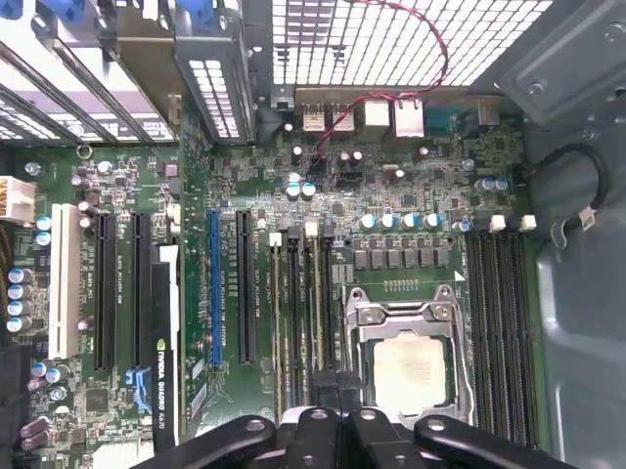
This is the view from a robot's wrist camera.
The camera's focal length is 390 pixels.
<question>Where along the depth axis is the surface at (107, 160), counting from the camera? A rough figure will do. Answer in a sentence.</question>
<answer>The surface at (107, 160) lies at roughly 0.24 m from the camera.</answer>
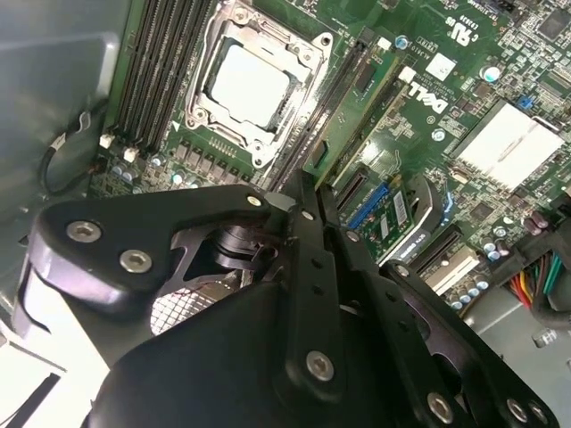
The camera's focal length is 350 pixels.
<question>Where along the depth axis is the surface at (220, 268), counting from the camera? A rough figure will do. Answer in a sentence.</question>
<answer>The surface at (220, 268) lies at roughly 0.11 m from the camera.</answer>
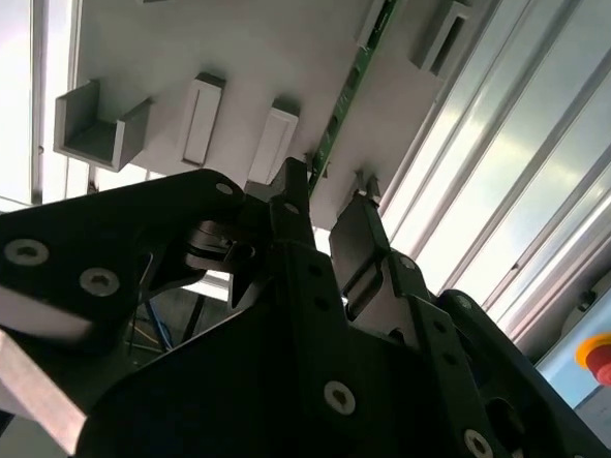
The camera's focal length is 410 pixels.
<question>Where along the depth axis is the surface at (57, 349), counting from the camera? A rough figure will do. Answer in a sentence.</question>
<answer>The surface at (57, 349) lies at roughly 0.07 m from the camera.</answer>
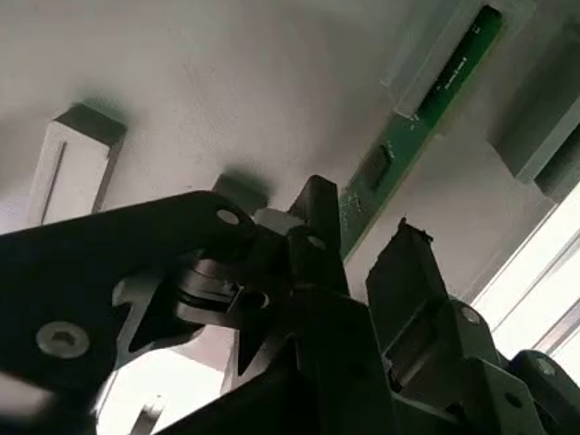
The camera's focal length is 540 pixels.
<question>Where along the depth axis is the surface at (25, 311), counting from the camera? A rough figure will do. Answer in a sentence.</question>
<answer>The surface at (25, 311) lies at roughly 0.07 m from the camera.</answer>
